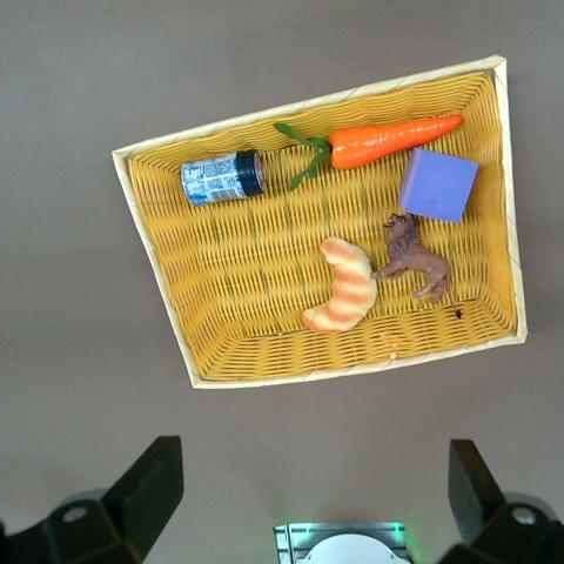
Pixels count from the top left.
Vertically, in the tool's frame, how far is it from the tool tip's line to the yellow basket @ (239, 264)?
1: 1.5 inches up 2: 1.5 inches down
1

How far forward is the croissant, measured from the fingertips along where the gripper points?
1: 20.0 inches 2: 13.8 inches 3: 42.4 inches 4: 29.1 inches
2

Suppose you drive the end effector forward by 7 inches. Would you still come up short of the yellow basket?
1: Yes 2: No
1

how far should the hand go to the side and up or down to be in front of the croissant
0.7 inches to the right and 0.6 inches up

